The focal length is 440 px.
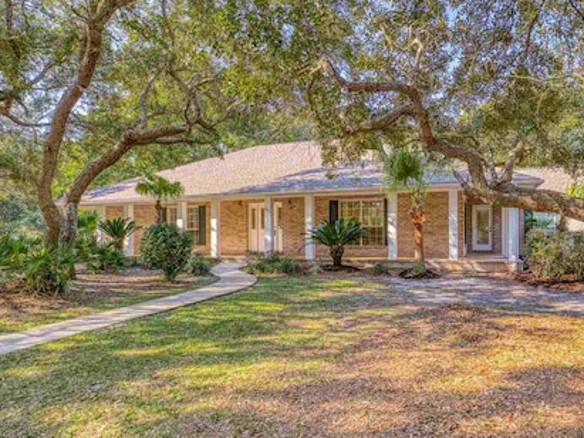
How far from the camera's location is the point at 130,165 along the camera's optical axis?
18458 mm

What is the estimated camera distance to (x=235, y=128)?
13.9m

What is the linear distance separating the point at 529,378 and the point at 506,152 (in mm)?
8297

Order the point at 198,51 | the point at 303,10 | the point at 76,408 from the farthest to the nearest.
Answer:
the point at 198,51 > the point at 303,10 > the point at 76,408

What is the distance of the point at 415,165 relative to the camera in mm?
11636

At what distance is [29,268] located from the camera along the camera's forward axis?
31.2ft

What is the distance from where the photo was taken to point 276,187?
15698 millimetres

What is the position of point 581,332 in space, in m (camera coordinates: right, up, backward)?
(4.16, -1.62, -5.83)

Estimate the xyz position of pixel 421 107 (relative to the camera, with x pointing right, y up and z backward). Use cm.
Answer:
(183, 157, -609)

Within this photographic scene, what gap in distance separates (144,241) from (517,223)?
1060 centimetres

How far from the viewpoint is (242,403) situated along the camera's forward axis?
3943 mm

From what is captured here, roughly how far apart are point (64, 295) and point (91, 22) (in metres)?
5.44

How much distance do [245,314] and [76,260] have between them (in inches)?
182

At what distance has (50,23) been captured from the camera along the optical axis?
36.8 feet

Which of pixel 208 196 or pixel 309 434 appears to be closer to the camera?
pixel 309 434

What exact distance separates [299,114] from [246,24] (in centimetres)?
280

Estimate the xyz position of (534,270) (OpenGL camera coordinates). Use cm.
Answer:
(647, -138, -1102)

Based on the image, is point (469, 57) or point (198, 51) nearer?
point (469, 57)

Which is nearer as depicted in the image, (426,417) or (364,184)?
(426,417)

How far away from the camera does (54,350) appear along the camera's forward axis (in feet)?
19.9

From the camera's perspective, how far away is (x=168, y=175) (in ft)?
69.6

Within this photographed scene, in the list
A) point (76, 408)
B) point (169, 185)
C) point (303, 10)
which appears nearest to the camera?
point (76, 408)

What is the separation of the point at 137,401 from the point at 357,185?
36.3ft
